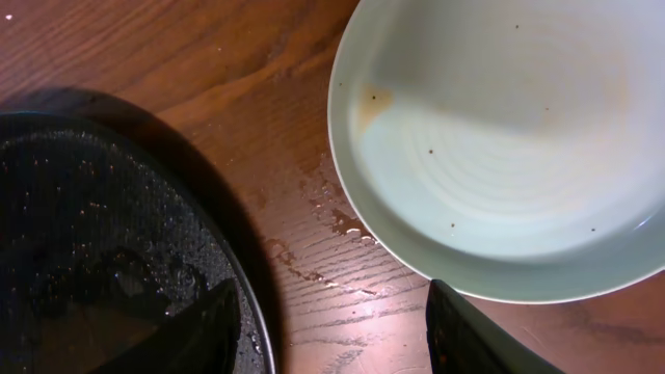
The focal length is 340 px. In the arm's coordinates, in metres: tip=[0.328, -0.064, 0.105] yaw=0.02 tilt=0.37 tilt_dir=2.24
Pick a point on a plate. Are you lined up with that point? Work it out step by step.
Plate: at (497, 112)
Spot straight below the gripper: (367, 229)
Offset right in the picture ≈ 0.064 m
Offset up in the picture ≈ 0.062 m
Picture right, in the arm's axes = (cos(yaw), sin(yaw)) = (cos(0.02), sin(0.02)) = (1.000, 0.020)
Picture up, in the arm's axes = (-sin(yaw), cos(yaw)) = (-0.020, 1.000)
Move = offset right × picture right + offset up × picture up = 0.064 × (1.000, 0.020) + 0.062 × (-0.020, 1.000) = (0.063, 0.063) m
New position = tip + move = (0.328, -0.064) + (0.063, 0.063) = (0.391, -0.001) m
Distance to move = √(0.063² + 0.063²) = 0.089 m
Lined up (within 0.02 m)? 0.089 ≥ 0.02, so no
